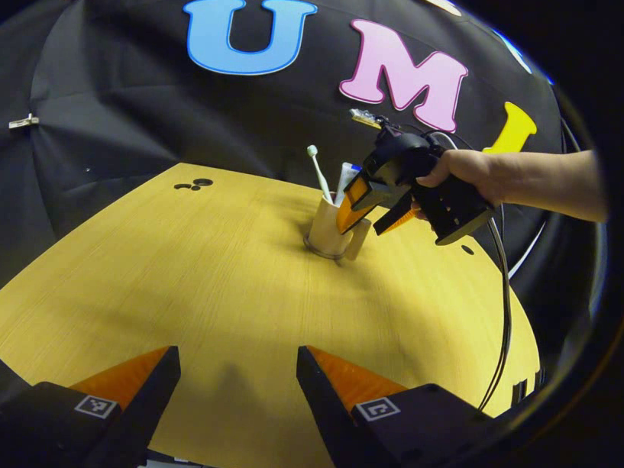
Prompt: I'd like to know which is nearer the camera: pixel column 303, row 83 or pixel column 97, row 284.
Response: Pixel column 97, row 284

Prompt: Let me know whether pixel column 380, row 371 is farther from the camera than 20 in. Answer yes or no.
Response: No

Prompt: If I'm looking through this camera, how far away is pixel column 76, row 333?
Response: 5.9 in

